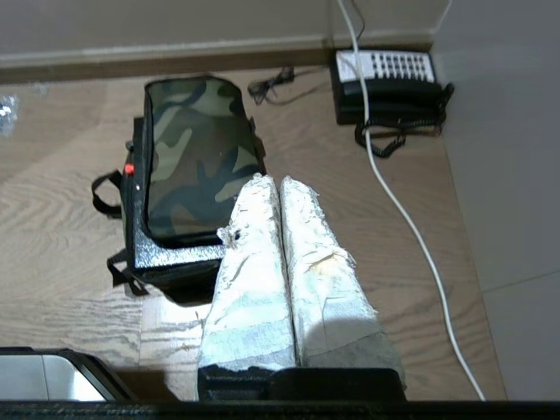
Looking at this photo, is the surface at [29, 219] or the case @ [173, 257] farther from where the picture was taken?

the surface at [29, 219]

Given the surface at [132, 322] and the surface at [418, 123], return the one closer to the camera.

the surface at [132, 322]

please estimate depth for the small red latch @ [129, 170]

0.609 m

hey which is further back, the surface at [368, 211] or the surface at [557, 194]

the surface at [368, 211]

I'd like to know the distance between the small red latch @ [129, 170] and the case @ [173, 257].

0.185 m

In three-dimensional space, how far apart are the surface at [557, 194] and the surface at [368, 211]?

0.297 m

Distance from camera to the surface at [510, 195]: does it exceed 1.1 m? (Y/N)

N

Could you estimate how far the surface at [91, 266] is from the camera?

0.683 m

